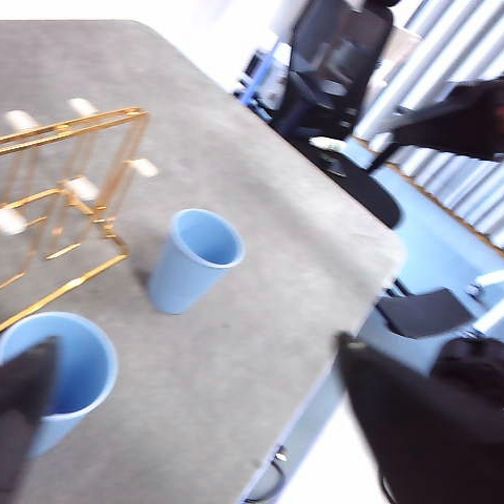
How far away along the pointing direction is the blue cup at (x=203, y=247) from the gripper fingertips (cm)? Round it. Answer: 40
